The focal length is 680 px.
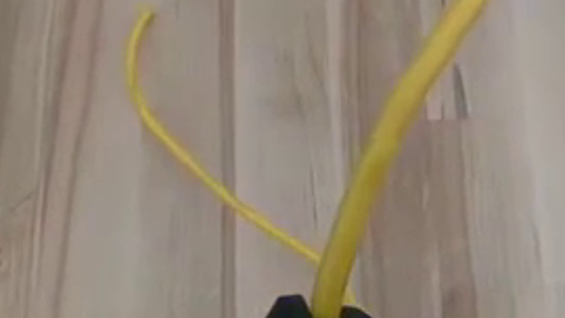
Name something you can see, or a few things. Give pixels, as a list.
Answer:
- yellow cord (425, 74)

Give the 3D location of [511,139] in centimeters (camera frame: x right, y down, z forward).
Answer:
(10.3, -0.8, 31.0)

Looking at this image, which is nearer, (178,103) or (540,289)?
(540,289)

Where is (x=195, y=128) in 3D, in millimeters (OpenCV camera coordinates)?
(-40, -13, 314)

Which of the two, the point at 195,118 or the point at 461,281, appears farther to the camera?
the point at 195,118

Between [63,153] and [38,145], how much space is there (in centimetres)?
1.3

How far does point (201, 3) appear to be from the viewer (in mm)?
333

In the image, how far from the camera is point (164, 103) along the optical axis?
0.318 metres

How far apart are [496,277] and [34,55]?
23.7cm

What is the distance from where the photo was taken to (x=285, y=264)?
0.295 meters

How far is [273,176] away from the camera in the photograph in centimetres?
30.6

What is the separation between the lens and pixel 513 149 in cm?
30.9

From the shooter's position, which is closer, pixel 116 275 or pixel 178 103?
pixel 116 275

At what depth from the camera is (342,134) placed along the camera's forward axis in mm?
312

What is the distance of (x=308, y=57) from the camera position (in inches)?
12.73

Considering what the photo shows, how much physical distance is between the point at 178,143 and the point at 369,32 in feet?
0.339

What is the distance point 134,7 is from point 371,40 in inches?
4.52

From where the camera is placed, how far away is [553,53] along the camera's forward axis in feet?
1.057
